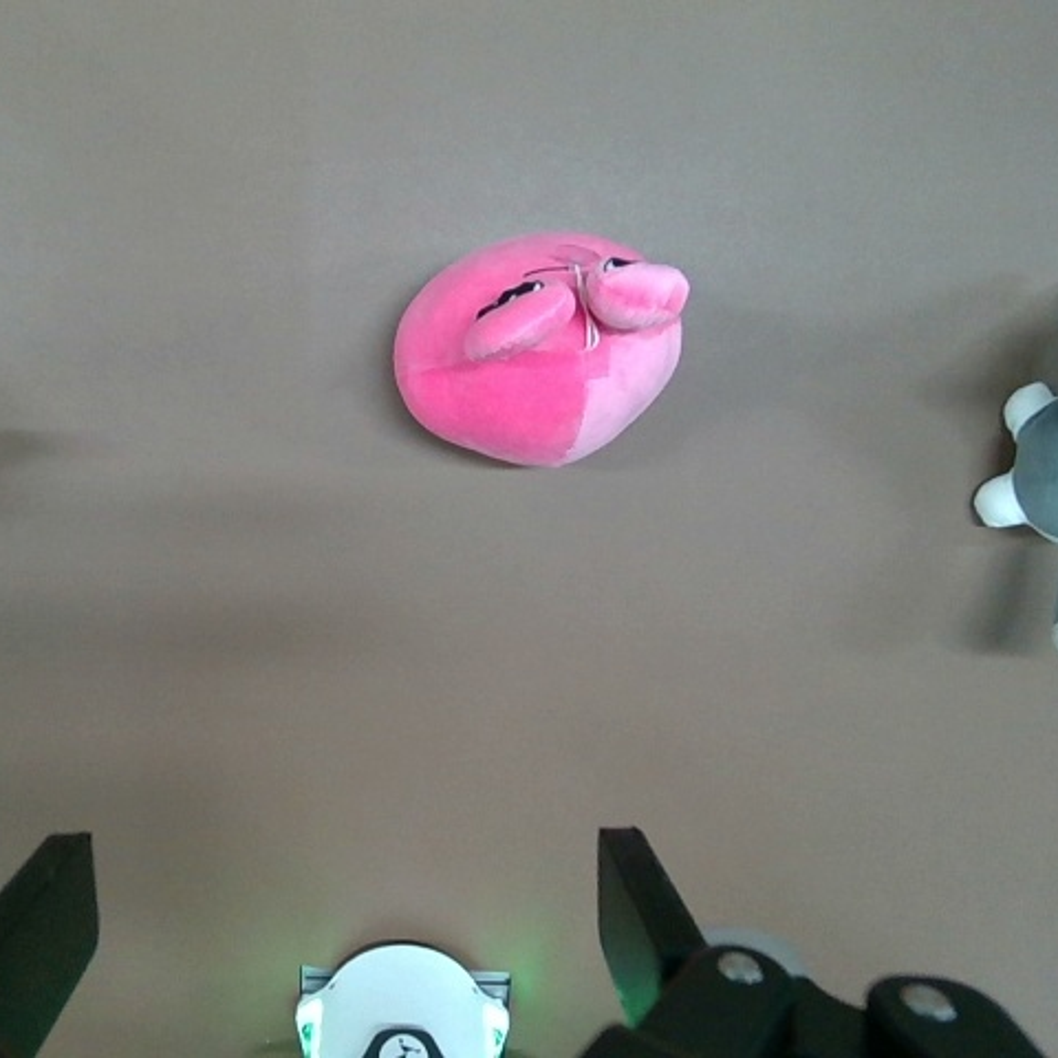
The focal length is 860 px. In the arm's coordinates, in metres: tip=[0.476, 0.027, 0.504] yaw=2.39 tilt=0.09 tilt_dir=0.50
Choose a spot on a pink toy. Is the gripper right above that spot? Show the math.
Pink toy: at (543, 340)
Where the gripper would land: (401, 480)
Offset right in the image ~ 0.083 m
Offset up in the image ~ 0.101 m
Image right, in the arm's axes = (cos(yaw), sin(yaw)) = (cos(2.39), sin(2.39)) = (-0.731, 0.683)
Image up, in the arm's axes = (-sin(yaw), cos(yaw)) = (-0.683, -0.731)
Move = offset right * image right + offset up * image up = 0.083 * (-0.731, 0.683) + 0.101 * (-0.683, -0.731) = (-0.130, -0.017) m
Goal = tip + move = (0.476, 0.027) + (-0.130, -0.017) = (0.346, 0.010) m
Length of the move = sqrt((-0.130)**2 + (-0.017)**2) = 0.131 m
Lined up (within 0.02 m)? 0.131 >= 0.02, so no
